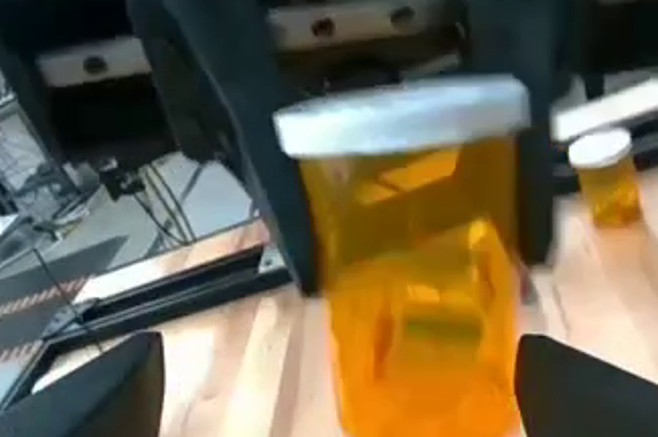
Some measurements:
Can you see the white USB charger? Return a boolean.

false

